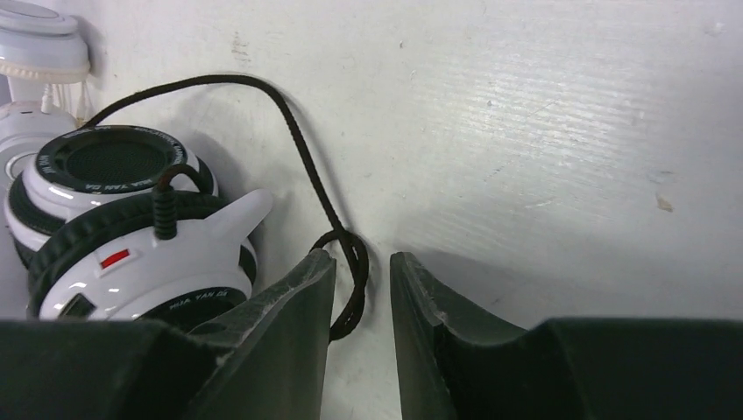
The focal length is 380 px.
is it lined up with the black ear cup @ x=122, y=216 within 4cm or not No.
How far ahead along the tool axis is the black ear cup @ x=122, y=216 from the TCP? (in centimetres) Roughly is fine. 2
